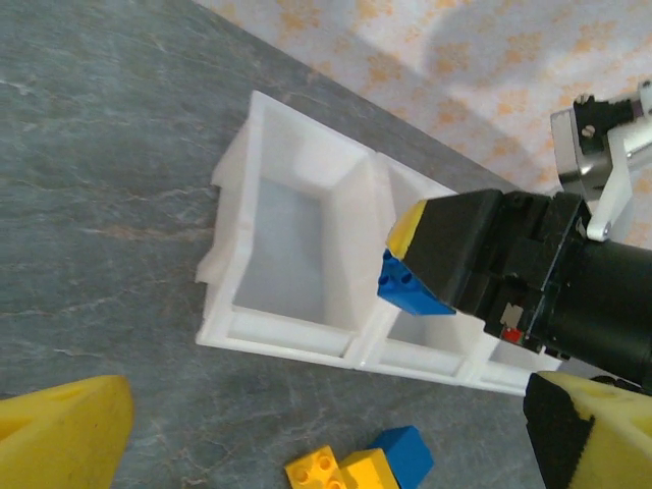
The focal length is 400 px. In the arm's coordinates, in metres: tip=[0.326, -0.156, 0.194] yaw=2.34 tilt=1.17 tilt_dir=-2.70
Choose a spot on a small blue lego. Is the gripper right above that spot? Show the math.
Small blue lego: at (401, 289)
Where the gripper would land: (128, 465)
Offset right in the picture ≈ 0.097 m
Offset up in the picture ≈ 0.084 m
Picture right, in the arm's axes = (cos(yaw), sin(yaw)) = (cos(2.34), sin(2.34)) = (-0.696, 0.718)
Picture up, in the arm's axes = (-sin(yaw), cos(yaw)) = (-0.718, -0.696)
Move = offset right × picture right + offset up × picture up = 0.097 × (-0.696, 0.718) + 0.084 × (-0.718, -0.696) = (-0.128, 0.011) m
New position = tip + move = (0.326, -0.156) + (-0.128, 0.011) = (0.198, -0.145) m
Distance to move = √((-0.128)² + 0.011²) = 0.128 m
Lined up (within 0.02 m)? 0.128 ≥ 0.02, so no
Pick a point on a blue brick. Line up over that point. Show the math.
Blue brick: at (409, 455)
Where the gripper would land: (128, 465)
Offset right in the picture ≈ 0.180 m
Offset up in the picture ≈ 0.014 m
Picture right, in the arm's axes = (cos(yaw), sin(yaw)) = (cos(2.34), sin(2.34)) = (-0.696, 0.718)
Picture up, in the arm's axes = (-sin(yaw), cos(yaw)) = (-0.718, -0.696)
Move = offset right × picture right + offset up × picture up = 0.180 × (-0.696, 0.718) + 0.014 × (-0.718, -0.696) = (-0.135, 0.119) m
New position = tip + move = (0.326, -0.156) + (-0.135, 0.119) = (0.191, -0.037) m
Distance to move = √((-0.135)² + 0.119²) = 0.180 m
Already lined up (within 0.02 m)? 0.180 ≥ 0.02, so no
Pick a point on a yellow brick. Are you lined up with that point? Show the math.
Yellow brick: at (365, 469)
Where the gripper would land: (128, 465)
Offset right in the picture ≈ 0.142 m
Offset up in the picture ≈ 0.004 m
Picture right, in the arm's axes = (cos(yaw), sin(yaw)) = (cos(2.34), sin(2.34)) = (-0.696, 0.718)
Picture up, in the arm's axes = (-sin(yaw), cos(yaw)) = (-0.718, -0.696)
Move = offset right × picture right + offset up × picture up = 0.142 × (-0.696, 0.718) + 0.004 × (-0.718, -0.696) = (-0.102, 0.099) m
New position = tip + move = (0.326, -0.156) + (-0.102, 0.099) = (0.224, -0.057) m
Distance to move = √((-0.102)² + 0.099²) = 0.142 m
Lined up (within 0.02 m)? 0.142 ≥ 0.02, so no
